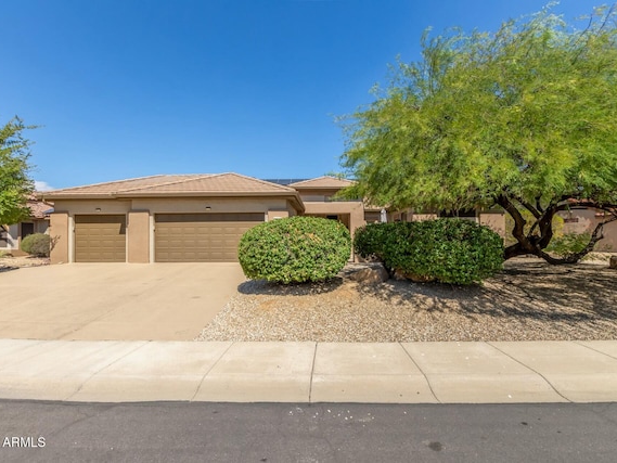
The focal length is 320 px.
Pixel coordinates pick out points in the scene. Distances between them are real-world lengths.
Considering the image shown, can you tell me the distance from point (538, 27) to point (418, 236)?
479 centimetres

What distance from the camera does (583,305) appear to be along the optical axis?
6.79 metres

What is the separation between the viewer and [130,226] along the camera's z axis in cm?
1451

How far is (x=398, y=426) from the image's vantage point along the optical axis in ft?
10.0

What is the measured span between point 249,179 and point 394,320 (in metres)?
11.9

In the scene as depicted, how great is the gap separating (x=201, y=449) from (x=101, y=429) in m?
1.09

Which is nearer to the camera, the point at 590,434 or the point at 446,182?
the point at 590,434

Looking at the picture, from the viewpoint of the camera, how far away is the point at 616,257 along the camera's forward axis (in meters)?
11.1

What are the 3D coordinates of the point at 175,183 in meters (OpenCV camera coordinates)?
(-6.34, -2.27, 15.51)

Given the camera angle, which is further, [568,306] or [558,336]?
[568,306]

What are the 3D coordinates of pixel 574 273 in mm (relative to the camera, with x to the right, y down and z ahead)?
(8381, 1336, 9968)

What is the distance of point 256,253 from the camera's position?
7.59 metres

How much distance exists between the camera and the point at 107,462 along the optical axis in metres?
2.66

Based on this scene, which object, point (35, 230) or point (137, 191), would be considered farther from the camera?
point (35, 230)

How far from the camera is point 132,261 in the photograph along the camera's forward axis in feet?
47.7

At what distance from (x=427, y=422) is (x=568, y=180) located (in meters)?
5.29

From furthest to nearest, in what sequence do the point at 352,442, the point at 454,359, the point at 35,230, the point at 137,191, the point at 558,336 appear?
the point at 35,230
the point at 137,191
the point at 558,336
the point at 454,359
the point at 352,442

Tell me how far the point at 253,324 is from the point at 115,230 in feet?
39.3

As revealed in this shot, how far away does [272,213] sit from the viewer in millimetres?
14344

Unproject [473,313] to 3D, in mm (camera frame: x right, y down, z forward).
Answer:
(3298, 1648, 6364)

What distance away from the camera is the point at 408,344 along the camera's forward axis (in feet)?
16.7

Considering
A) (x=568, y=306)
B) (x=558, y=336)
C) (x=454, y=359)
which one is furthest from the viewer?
(x=568, y=306)

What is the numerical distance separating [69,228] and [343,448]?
16665 millimetres
